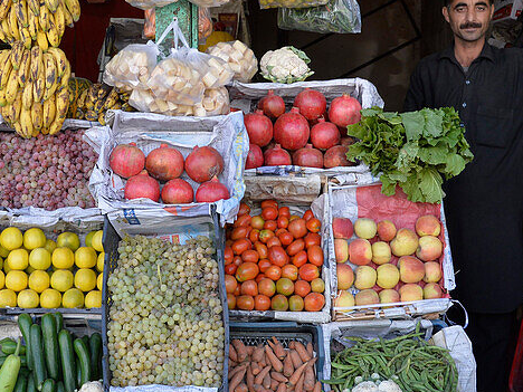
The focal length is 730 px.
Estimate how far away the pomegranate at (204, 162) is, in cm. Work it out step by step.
Edges: (184, 165), (224, 165)
Physical size ≈ 17.3 cm
Size in the image = 224 − 184 = 40 px
Distance = focal length × physical size ÷ size in the image = 730 × 17.3 ÷ 40 = 315.7 cm
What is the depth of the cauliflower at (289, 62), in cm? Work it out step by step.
Edges: (259, 71), (313, 72)
Physical size ≈ 26.9 cm
Size in the image = √((313 − 259)² + (72 − 71)²) = 54 px
Distance = focal length × physical size ÷ size in the image = 730 × 26.9 ÷ 54 = 363.6 cm
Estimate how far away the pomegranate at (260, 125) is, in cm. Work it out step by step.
Edges: (259, 109), (259, 146)
Physical size ≈ 17.9 cm
Size in the image = 146 − 109 = 37 px
Distance = focal length × physical size ÷ size in the image = 730 × 17.9 ÷ 37 = 353.2 cm
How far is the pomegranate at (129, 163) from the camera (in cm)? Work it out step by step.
Edges: (109, 160), (145, 160)
Physical size ≈ 15.5 cm
Size in the image = 145 − 109 = 36 px
Distance = focal length × physical size ÷ size in the image = 730 × 15.5 ÷ 36 = 314.3 cm
